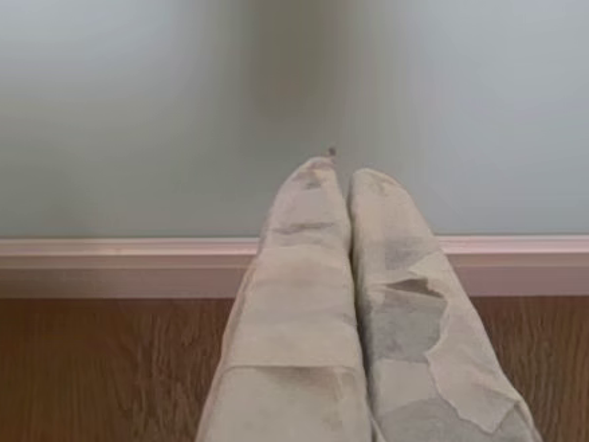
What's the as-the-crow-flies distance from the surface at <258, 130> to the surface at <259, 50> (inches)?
They're about 3.6 in apart.
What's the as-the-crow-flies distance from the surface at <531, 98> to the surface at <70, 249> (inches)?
They're about 17.5 in apart.
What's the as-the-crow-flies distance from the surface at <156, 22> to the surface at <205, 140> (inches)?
They're about 5.2 in apart.
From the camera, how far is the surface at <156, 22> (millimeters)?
The depth is 587 mm.
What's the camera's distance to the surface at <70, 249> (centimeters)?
Depth: 82.5 cm.
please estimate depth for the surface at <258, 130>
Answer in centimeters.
Maybe 68.8 cm.
